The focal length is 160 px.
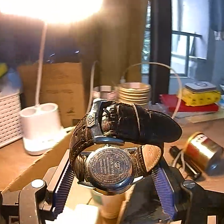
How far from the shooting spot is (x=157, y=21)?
52.5cm

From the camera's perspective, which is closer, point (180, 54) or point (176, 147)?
point (176, 147)

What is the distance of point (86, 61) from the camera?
1.203 feet

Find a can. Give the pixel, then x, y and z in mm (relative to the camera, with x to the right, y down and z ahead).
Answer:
(202, 151), at (157, 68, 246)

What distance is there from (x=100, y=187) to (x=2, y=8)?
236mm

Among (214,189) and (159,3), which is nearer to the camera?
(214,189)

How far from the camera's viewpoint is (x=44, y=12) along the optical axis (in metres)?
0.196

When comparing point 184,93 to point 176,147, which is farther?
point 184,93

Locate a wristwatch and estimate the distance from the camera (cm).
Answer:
(115, 127), 9.3 cm

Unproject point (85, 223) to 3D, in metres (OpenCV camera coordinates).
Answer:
(-0.027, 0.111, 0.135)

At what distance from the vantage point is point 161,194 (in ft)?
0.280

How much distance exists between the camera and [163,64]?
586mm

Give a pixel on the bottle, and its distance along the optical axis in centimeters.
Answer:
(110, 203), 16.3 centimeters

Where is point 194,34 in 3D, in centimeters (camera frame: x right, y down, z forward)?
(121.1, -112.5, 197.7)

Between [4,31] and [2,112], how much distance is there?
28.7 cm

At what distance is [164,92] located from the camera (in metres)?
0.640

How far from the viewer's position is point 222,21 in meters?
1.139

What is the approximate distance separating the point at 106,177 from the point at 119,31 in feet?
1.471

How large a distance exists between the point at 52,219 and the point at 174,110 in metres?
0.442

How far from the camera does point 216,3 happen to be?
112.9cm
